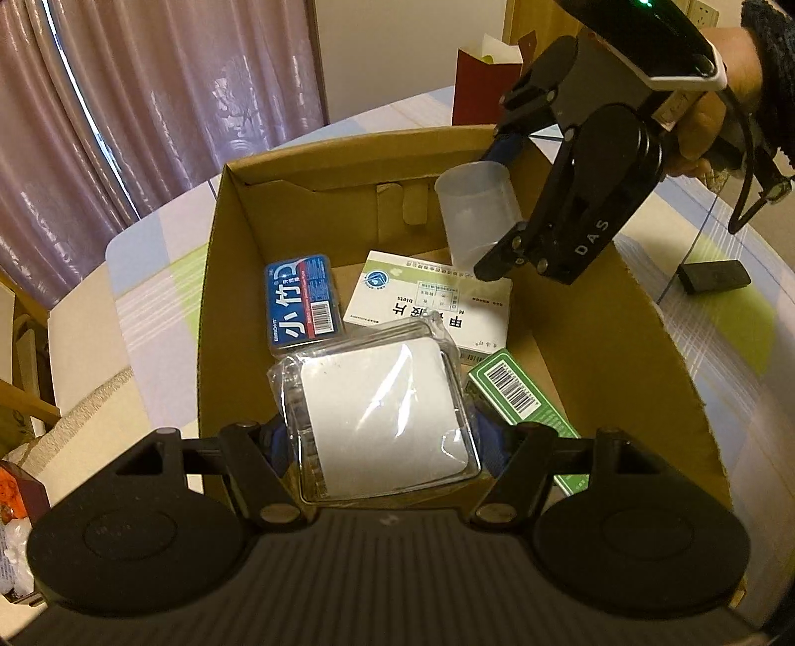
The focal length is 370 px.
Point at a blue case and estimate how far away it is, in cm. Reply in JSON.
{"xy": [303, 303], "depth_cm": 26.5}
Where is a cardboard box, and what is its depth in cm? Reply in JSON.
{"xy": [646, 318], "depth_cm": 15.3}
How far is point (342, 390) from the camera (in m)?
0.131
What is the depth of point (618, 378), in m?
0.183
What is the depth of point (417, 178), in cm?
25.5
